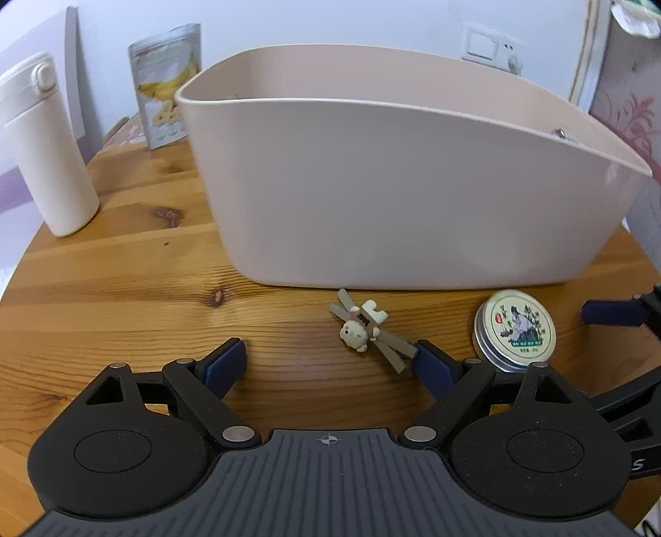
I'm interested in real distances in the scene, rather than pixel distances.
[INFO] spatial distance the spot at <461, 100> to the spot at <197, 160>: 26.8cm
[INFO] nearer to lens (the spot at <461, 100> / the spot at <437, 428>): The spot at <437, 428>
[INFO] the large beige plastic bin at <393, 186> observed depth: 11.7cm
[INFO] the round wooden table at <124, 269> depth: 19.7cm
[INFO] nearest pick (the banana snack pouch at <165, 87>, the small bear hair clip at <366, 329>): The small bear hair clip
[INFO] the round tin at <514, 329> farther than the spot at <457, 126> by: 5.5cm
